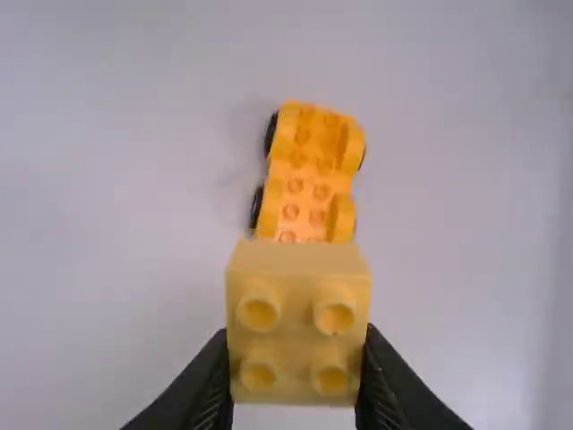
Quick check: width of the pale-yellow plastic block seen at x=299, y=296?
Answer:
About 31 mm
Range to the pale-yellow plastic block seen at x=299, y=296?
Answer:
About 76 mm
